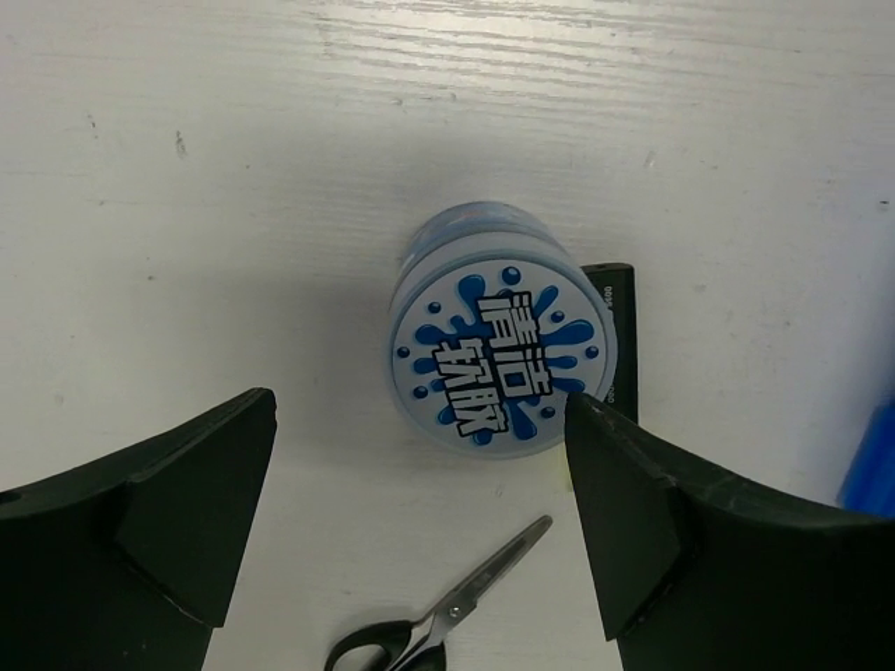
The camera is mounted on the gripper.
- distance from fingertips to the scissors: 19.9 cm
